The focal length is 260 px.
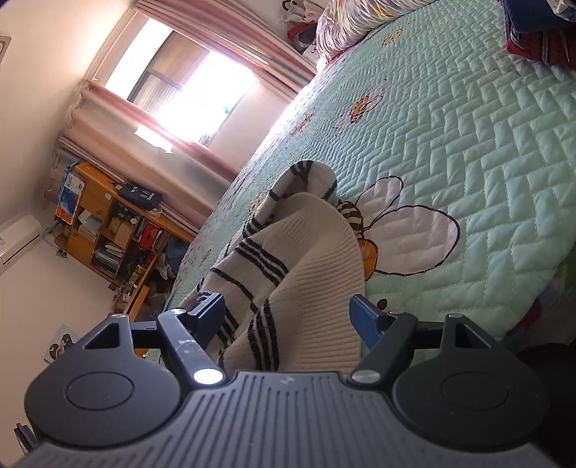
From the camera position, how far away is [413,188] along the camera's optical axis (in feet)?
0.663

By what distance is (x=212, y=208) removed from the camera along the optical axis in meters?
2.502

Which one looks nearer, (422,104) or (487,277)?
(487,277)

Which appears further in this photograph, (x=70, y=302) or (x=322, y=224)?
(x=70, y=302)

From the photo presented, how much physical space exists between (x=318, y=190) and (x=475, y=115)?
0.587 ft

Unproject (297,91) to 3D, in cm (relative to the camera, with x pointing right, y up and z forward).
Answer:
(8.2, 134.1, 227.2)

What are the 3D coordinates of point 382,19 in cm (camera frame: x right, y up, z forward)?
(31.3, 72.0, 64.1)

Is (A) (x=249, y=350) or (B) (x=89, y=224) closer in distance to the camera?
(A) (x=249, y=350)

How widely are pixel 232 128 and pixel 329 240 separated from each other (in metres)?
2.548

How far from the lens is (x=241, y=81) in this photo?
2.490 m

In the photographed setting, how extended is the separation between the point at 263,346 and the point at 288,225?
128mm

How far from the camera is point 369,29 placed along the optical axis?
775mm

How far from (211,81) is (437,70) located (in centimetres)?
314.2

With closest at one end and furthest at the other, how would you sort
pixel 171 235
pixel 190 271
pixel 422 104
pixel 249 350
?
pixel 249 350 < pixel 422 104 < pixel 190 271 < pixel 171 235

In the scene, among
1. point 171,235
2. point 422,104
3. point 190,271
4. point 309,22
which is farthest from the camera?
point 171,235

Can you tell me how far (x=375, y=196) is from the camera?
242 millimetres

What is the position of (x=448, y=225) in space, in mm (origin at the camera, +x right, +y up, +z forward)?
(105, 7, 156)

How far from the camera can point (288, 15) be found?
1916mm

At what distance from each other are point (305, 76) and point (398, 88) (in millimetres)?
2235

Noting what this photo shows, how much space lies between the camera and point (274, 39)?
198.6 cm

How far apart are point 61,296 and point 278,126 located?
7.979 ft

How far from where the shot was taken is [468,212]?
144 millimetres

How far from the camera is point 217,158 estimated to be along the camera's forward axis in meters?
2.459
